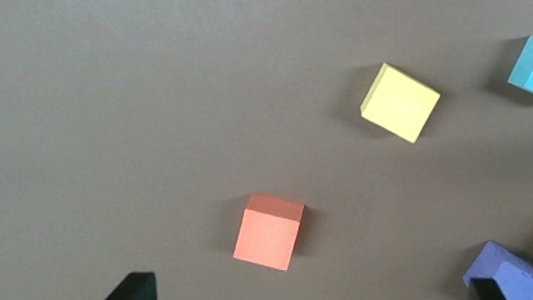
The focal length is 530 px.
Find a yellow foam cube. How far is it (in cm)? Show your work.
Pixel: (398, 102)
Endpoints: (371, 88), (426, 118)
Span in the image = sqrt((426 - 371)**2 + (118 - 88)**2) = 63 px
True span ~ 6.7 cm
Depth = focal length * true span / span in the image = 530 * 6.7 / 63 = 56.4 cm
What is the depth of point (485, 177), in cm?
63.6
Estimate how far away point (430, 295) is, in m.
0.66
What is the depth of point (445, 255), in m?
0.65
